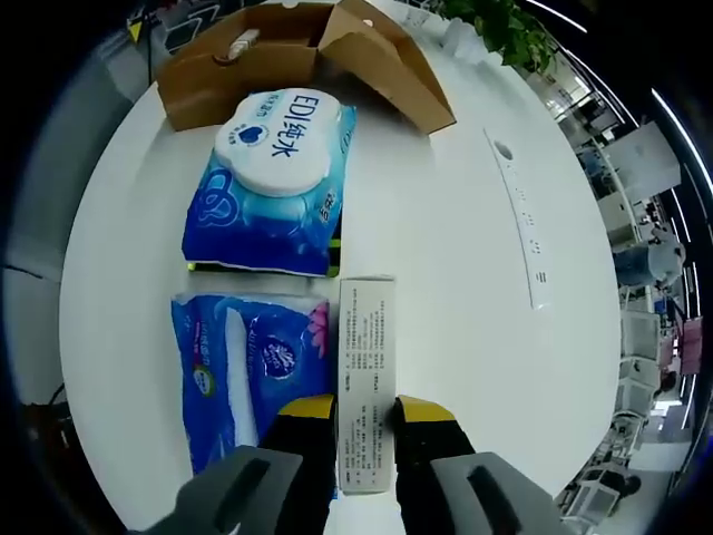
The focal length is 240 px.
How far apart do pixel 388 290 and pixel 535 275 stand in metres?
0.25

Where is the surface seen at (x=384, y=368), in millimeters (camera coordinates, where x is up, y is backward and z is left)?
(-39, -108, -8)

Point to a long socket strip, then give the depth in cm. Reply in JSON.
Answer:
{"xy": [518, 217], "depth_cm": 26.1}

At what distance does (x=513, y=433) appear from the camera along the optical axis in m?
0.20

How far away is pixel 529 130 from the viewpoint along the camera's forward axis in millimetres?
372

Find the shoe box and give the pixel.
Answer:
[301, 56]

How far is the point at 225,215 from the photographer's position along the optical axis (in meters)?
0.10

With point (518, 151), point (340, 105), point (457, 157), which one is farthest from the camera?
point (518, 151)

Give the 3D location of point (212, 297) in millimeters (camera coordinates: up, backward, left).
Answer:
(-5, -96, 75)

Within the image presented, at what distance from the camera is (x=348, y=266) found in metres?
0.18

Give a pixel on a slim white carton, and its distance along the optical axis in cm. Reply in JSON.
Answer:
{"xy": [365, 346], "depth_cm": 10.9}

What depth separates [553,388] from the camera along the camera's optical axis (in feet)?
0.77

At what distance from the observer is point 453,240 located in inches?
8.45

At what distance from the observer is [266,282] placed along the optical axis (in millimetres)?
158

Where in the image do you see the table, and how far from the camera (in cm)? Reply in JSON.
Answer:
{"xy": [468, 334], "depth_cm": 20.1}

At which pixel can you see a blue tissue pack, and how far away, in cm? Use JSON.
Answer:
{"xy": [240, 368], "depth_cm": 9.3}

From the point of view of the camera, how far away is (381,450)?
0.301ft

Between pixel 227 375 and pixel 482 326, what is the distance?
212 millimetres

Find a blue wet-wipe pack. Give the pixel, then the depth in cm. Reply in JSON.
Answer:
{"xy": [273, 184], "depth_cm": 10.3}

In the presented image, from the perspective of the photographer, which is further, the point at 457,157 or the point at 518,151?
the point at 518,151

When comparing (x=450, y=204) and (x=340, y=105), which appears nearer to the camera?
(x=340, y=105)

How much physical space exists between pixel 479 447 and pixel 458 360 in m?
0.11

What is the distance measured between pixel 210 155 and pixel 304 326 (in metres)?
0.19
